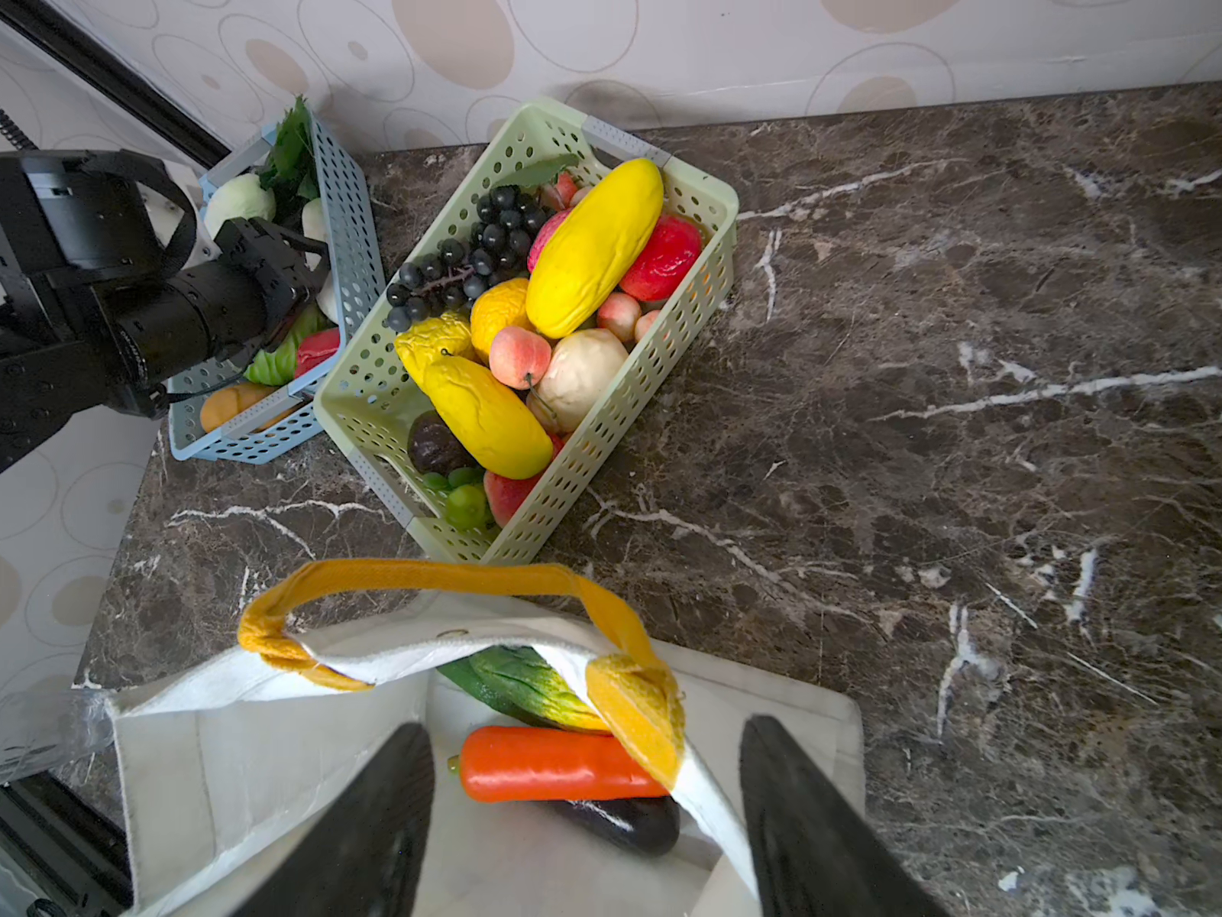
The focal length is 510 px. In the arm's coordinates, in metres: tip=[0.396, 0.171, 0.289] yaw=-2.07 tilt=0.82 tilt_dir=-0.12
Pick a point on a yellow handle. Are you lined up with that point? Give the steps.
Yellow handle: pixel (631, 682)
Spot straight below the gripper: (659, 697)
Offset right in the image ~ -0.009 m
Offset up in the image ~ 0.003 m
Image right, in the arm's axes = (cos(yaw), sin(yaw)) = (cos(-2.07), sin(-2.07)) = (-0.479, -0.878)
Image up, in the arm's axes = (-sin(yaw), cos(yaw)) = (0.878, -0.479)
Move = offset right * image right + offset up * image up = -0.009 * (-0.479, -0.878) + 0.003 * (0.878, -0.479) = (0.007, 0.006) m
New position = tip + move = (0.396, 0.171) + (0.007, 0.006) = (0.403, 0.177) m
Distance to move = sqrt(0.007**2 + 0.006**2) = 0.009 m
Lined up (within 0.02 m)? 0.009 < 0.02, so yes
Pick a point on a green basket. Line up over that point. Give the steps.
Green basket: pixel (366, 403)
Spot straight below the gripper: (659, 697)
Offset right in the image ~ -0.289 m
Offset up in the image ~ 0.187 m
Image right, in the arm's axes = (cos(yaw), sin(yaw)) = (cos(-2.07), sin(-2.07)) = (-0.479, -0.878)
Image up, in the arm's axes = (-sin(yaw), cos(yaw)) = (0.878, -0.479)
Move = offset right * image right + offset up * image up = -0.289 * (-0.479, -0.878) + 0.187 * (0.878, -0.479) = (0.303, 0.164) m
New position = tip + move = (0.396, 0.171) + (0.303, 0.164) = (0.699, 0.335) m
Distance to move = sqrt(0.303**2 + 0.164**2) = 0.345 m
Lined up already (within 0.02 m)? 0.345 >= 0.02, so no
